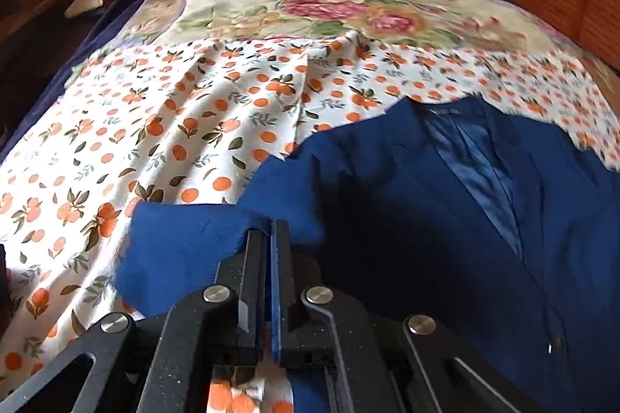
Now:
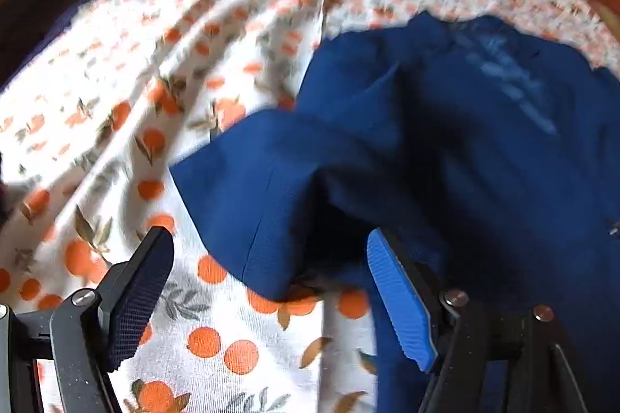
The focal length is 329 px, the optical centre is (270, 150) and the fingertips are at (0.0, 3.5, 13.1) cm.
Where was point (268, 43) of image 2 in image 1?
[240, 148]
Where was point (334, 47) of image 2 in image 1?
[302, 160]
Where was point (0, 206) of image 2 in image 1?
[8, 295]
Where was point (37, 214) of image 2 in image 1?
[40, 311]
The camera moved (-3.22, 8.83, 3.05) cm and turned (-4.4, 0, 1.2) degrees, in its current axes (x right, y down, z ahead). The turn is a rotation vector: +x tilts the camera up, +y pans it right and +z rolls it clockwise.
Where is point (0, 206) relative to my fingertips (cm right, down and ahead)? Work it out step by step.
Same point in image 1: (8, 295)
Lens distortion: too large to triangulate
Depth by eye ≈ 21.4 cm
Right of the camera ≈ -23.7 cm
Down from the camera ≈ 5.0 cm
Offset = (right, down, depth) − fingertips = (-23.7, 5.0, 21.4) − (0.0, 3.5, 13.1) = (-23.7, 1.5, 8.3) cm
Would closing now pinch that exact spot? no
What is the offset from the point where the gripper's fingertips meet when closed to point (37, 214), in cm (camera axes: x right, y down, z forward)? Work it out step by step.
Same point in image 1: (40, 311)
Lens distortion: too large to triangulate
Depth by eye ≈ 20.7 cm
Right of the camera ≈ -18.2 cm
Down from the camera ≈ 5.1 cm
Offset = (right, down, depth) − fingertips = (-18.2, 5.1, 20.7) − (0.0, 3.5, 13.1) = (-18.2, 1.6, 7.6) cm
Would closing now pinch that exact spot? no
